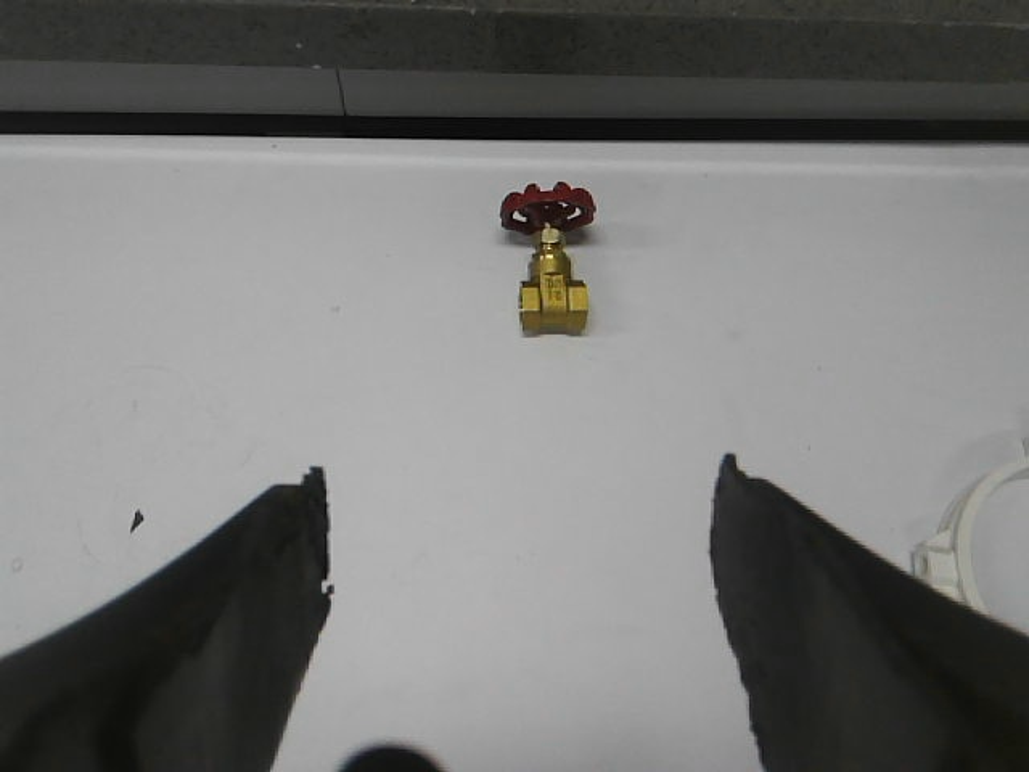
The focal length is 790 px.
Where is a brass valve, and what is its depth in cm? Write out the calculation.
Location: (552, 298)
Edge pixels: (548, 192), (548, 332)
Size in the image = 332 − 192 = 140 px
Real size ≈ 7.4 cm
Depth = focal length × real size / size in the image = 790 × 7.4 / 140 = 41.8 cm
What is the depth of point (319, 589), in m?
0.111
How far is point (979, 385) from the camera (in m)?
0.423
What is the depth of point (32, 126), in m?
0.464
